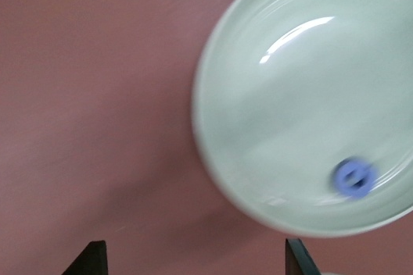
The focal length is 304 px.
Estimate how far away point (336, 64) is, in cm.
21.8
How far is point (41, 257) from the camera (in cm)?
26.5
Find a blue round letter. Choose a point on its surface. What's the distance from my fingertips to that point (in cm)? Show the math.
Where the fingertips would meet: at (196, 245), depth: about 16.4 cm
Blue round letter: at (355, 178), depth: about 23.2 cm
Ahead = object depth - fingertip depth = 23.2 - 16.4 = 6.8 cm
Right of the fingertips: about 11.8 cm
Down from the fingertips: about -2.7 cm
Straight-line distance = sqrt(ahead^2 + right^2 + down^2) = sqrt(6.8^2 + 11.8^2 + (-2.7)^2) = 13.9 cm
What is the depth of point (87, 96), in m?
0.230
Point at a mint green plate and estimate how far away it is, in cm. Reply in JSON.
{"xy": [277, 102], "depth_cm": 22.5}
